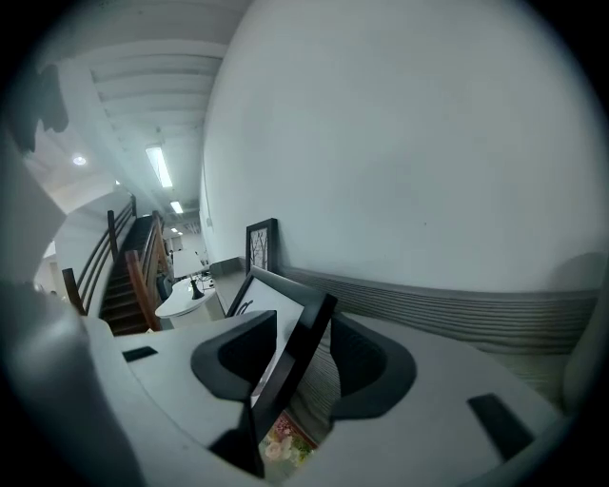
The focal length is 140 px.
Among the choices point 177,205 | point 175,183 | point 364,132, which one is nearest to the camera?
point 364,132

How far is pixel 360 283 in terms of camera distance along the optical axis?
15.4 cm

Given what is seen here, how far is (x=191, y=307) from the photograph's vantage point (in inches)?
29.09

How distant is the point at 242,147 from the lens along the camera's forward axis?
366mm

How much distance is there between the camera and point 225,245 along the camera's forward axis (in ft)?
2.64

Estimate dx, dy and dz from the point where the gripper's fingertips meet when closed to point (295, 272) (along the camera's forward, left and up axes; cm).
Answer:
(14.6, 0.9, -0.2)

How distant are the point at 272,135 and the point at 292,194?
136mm

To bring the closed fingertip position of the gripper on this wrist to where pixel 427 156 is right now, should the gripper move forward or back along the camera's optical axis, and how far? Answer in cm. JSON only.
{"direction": "back", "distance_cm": 2.2}

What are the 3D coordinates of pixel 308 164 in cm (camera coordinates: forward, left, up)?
(18.7, -0.6, 10.8)

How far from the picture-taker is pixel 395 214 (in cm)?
11.8

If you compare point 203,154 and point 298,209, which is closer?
point 298,209

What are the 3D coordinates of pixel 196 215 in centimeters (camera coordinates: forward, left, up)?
(447.5, 390.1, 94.5)

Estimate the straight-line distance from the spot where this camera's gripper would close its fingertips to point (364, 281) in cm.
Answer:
8.6

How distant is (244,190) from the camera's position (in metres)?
0.40

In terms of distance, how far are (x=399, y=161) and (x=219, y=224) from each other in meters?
1.04

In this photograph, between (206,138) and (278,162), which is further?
(206,138)

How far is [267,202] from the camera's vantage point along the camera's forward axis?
0.30 m

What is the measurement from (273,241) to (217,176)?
0.73 metres

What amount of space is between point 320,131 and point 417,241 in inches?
6.67

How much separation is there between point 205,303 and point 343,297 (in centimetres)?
100.7

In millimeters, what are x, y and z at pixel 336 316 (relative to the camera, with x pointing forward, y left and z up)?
(95, -23, -53)

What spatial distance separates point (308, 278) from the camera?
0.736 feet

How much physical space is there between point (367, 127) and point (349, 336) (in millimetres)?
180

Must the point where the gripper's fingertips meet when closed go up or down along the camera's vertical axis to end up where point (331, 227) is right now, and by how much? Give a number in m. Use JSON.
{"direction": "up", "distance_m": 0.070}

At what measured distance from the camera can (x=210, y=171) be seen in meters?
0.94

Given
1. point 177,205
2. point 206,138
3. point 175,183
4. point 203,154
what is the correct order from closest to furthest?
point 206,138, point 203,154, point 175,183, point 177,205
